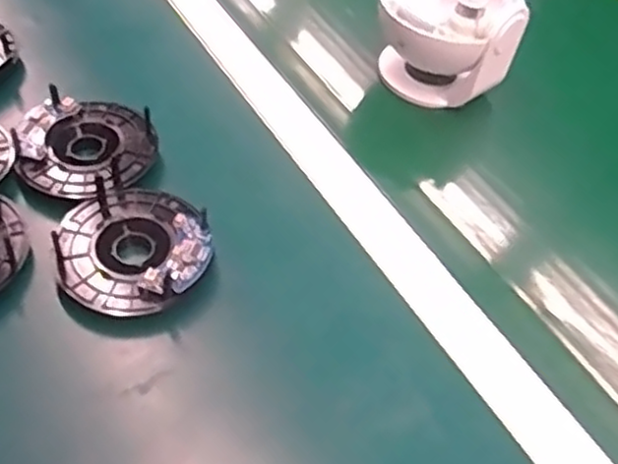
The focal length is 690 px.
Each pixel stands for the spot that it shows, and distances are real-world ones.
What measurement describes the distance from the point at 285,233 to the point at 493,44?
0.229 m

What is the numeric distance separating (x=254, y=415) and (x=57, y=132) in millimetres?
259

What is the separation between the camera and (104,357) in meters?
0.413

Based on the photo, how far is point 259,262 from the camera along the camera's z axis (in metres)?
0.482

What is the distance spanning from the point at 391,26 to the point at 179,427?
364 millimetres

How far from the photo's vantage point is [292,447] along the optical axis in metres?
0.396

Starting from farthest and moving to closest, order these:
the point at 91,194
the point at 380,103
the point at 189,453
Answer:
the point at 380,103
the point at 91,194
the point at 189,453

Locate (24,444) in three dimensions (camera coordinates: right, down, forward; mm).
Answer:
(-158, 119, 373)

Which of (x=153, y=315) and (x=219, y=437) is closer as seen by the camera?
(x=219, y=437)

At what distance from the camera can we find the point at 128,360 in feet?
1.351

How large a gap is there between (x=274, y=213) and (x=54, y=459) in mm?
226

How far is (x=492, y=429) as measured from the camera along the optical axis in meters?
0.412

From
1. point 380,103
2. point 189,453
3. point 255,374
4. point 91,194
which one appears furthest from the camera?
point 380,103

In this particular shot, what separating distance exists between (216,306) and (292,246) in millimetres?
73

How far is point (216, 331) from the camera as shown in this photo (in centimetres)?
43.9

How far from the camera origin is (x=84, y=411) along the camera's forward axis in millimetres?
387

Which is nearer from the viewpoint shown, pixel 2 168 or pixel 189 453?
pixel 189 453

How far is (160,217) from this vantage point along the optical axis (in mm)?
468

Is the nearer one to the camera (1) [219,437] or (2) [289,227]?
(1) [219,437]

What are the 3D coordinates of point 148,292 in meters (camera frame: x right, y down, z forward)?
(-0.100, 0.038, 0.423)

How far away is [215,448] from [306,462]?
0.052m

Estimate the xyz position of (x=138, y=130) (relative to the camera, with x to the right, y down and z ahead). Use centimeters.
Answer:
(-13.1, -7.8, 52.1)

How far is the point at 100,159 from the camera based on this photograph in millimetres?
496
